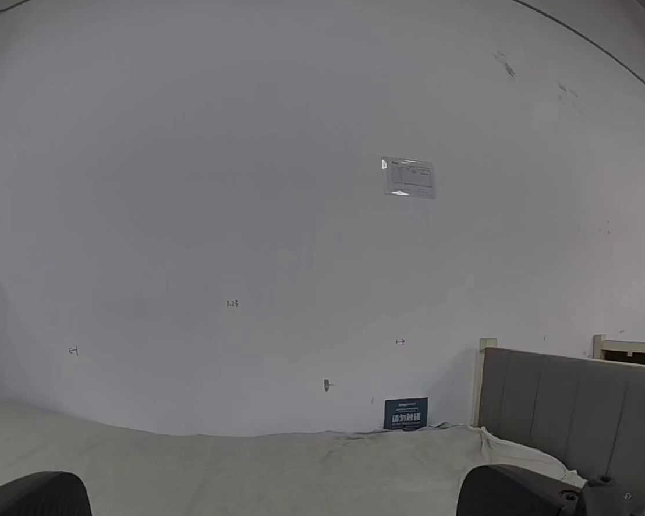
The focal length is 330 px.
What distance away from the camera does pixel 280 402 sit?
1.076 m

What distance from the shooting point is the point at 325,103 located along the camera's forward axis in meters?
1.314

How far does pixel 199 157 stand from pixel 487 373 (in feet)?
4.389

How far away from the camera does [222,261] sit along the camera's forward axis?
114.1cm

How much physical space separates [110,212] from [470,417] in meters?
1.637

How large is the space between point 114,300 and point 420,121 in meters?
1.442

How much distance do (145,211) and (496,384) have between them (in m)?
1.416

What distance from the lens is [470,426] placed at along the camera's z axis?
1.114 m

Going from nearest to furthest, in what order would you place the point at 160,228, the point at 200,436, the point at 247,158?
the point at 200,436 → the point at 160,228 → the point at 247,158

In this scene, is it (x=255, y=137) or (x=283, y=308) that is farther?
(x=255, y=137)

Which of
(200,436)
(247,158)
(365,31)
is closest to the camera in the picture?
(200,436)

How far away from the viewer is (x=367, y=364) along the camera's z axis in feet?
3.765

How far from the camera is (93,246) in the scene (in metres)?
1.080

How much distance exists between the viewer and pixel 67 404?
3.095ft

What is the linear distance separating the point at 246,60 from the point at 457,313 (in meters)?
1.388

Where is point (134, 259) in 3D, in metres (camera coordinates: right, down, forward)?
(-0.690, -0.012, 1.096)

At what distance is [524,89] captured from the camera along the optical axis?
1518 millimetres

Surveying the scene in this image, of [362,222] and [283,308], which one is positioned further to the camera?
[362,222]

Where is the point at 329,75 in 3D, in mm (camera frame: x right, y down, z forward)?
(52, -809, 1345)

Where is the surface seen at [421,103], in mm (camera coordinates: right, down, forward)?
(454, -700, 1381)

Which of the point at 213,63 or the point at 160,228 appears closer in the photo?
the point at 160,228

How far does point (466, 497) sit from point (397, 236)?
1210 millimetres

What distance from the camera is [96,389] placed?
97.9cm
